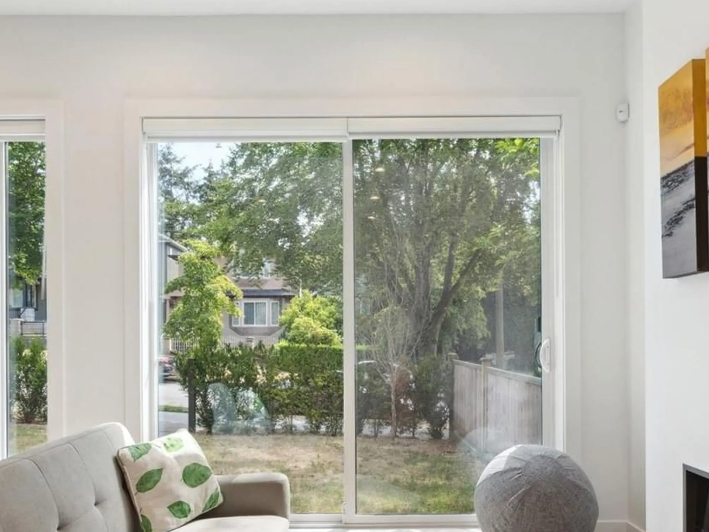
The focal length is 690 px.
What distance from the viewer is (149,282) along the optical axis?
3794mm

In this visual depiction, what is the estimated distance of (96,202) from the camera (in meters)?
3.74

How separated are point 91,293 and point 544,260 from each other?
8.10ft

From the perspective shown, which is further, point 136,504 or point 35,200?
point 35,200

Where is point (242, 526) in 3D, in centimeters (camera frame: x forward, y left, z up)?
(247, 42, -98)

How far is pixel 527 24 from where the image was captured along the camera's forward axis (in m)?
3.85

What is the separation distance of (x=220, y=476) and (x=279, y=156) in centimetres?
182

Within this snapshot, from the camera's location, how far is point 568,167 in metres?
3.75

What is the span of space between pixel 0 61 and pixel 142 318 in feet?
5.15

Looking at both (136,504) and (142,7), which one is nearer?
(136,504)

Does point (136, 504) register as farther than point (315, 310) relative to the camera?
No

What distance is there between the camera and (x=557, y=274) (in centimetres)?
376

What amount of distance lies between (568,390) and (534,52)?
1.82m

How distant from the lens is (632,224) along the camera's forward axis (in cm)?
365

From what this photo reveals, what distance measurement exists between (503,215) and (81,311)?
235 cm

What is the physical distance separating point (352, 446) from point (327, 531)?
1.57ft

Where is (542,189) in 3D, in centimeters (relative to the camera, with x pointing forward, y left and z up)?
(386, -104, 41)

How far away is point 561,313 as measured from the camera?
12.2ft

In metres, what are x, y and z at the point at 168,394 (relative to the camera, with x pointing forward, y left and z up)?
(3.80, 1.05, -0.73)

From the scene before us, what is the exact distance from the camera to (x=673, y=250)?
2.63 m

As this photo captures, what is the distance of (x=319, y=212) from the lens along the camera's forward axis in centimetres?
386
